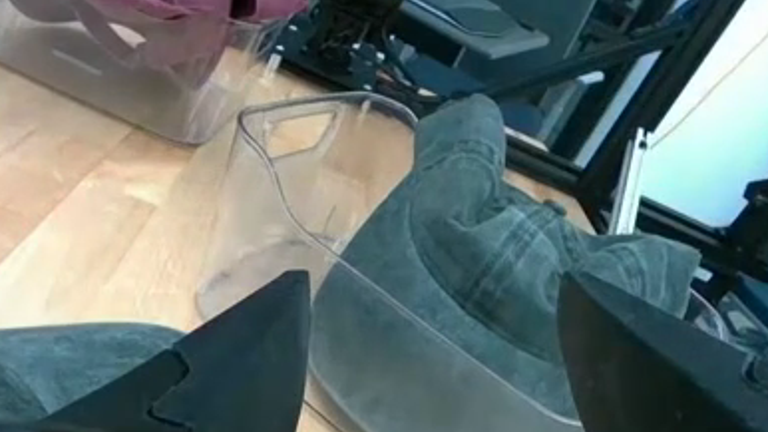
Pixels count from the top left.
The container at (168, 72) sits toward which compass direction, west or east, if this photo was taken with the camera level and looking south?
East
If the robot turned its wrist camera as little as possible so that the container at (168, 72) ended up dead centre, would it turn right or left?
Left
